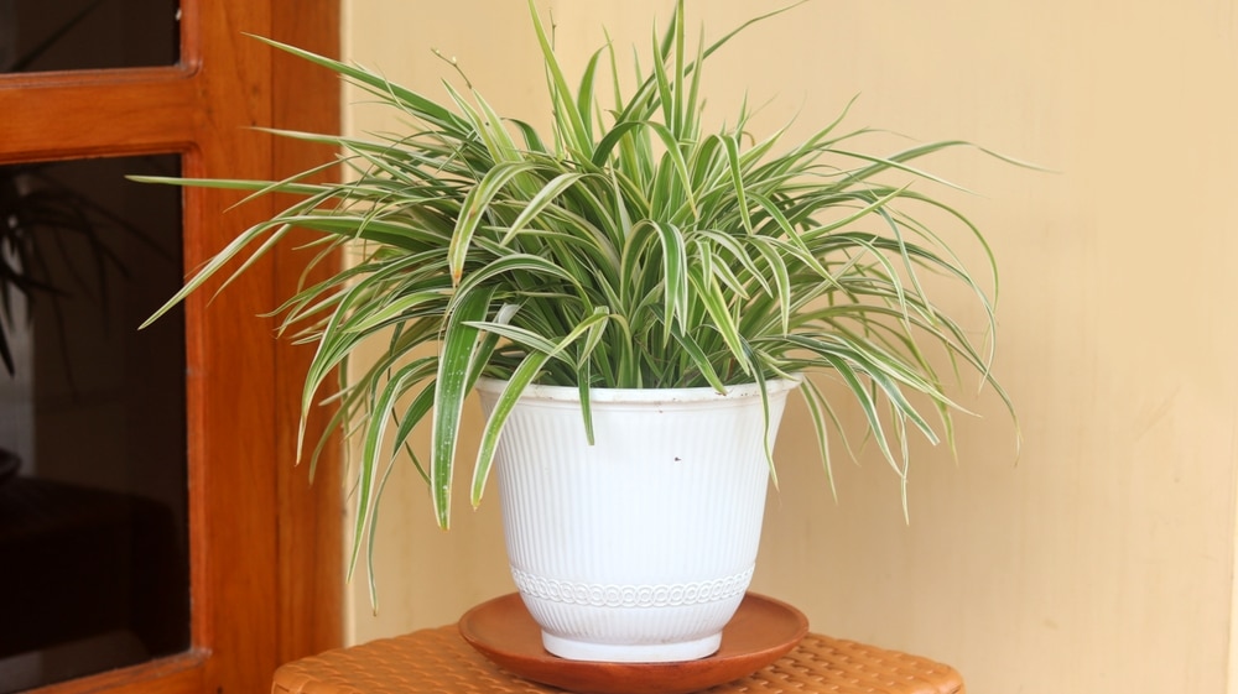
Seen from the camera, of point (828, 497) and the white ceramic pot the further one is point (828, 497).
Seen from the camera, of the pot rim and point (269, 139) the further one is point (269, 139).
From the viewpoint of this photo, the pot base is 4 ft away.
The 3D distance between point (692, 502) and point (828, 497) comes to 1 ft.
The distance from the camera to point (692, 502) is 4 ft.
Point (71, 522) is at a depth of 4 ft.
